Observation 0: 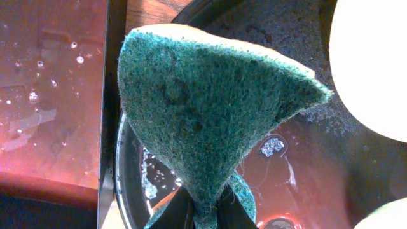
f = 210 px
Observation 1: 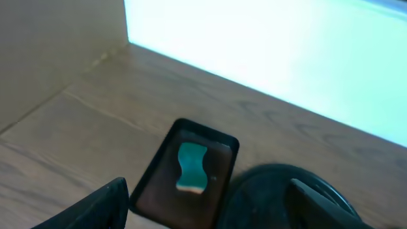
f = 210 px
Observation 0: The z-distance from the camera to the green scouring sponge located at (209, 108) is 62 mm.
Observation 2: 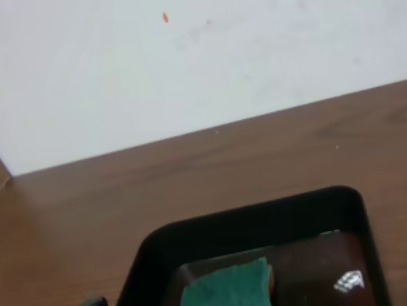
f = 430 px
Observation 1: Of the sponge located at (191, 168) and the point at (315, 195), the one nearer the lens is the point at (315, 195).
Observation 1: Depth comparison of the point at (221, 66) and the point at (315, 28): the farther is the point at (221, 66).
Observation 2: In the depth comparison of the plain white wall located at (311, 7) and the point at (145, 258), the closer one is the point at (145, 258).
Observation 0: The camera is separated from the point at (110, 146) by 159 mm.
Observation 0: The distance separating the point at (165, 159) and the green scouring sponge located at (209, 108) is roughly 28 mm.
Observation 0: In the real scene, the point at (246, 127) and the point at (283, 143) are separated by 129 mm, point to point.
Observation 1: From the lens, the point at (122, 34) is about 801 mm away.
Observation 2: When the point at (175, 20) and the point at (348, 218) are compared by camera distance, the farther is the point at (175, 20).
